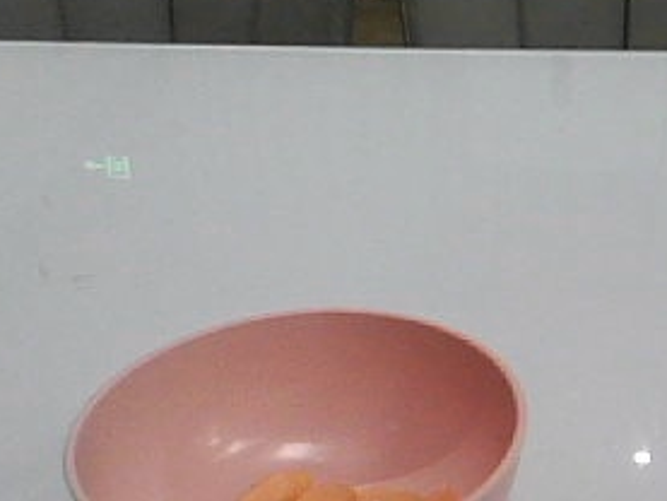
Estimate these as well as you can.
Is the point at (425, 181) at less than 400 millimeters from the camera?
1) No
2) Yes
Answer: 1) No
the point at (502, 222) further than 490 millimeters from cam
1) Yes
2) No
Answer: 1) Yes
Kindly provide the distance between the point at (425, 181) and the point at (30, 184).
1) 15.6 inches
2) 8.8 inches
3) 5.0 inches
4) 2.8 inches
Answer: 2) 8.8 inches
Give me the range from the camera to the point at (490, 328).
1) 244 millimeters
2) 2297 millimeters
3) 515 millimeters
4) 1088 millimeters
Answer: 3) 515 millimeters
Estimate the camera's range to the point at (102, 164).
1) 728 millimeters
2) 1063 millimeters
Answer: 1) 728 millimeters
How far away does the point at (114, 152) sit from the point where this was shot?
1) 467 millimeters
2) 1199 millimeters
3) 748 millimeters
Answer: 3) 748 millimeters
